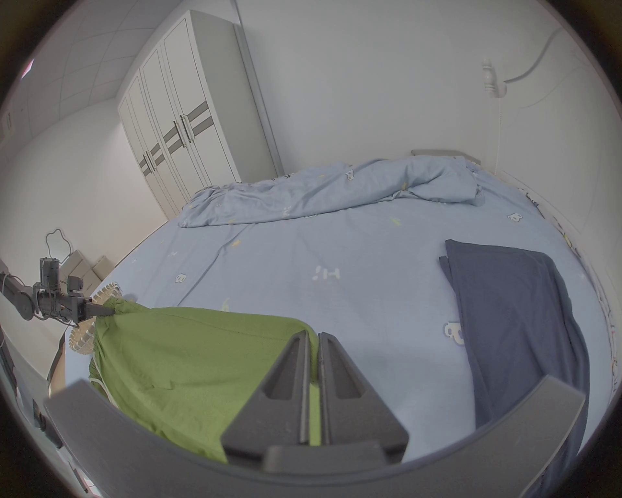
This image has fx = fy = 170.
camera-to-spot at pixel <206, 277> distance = 36.8 centimetres
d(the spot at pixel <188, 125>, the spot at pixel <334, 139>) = 115.0 centimetres
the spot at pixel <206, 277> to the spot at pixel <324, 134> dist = 134.5 centimetres
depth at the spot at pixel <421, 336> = 17.3 centimetres
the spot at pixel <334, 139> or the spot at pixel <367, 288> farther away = the spot at pixel <334, 139>
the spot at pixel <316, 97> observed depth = 102.0 centimetres
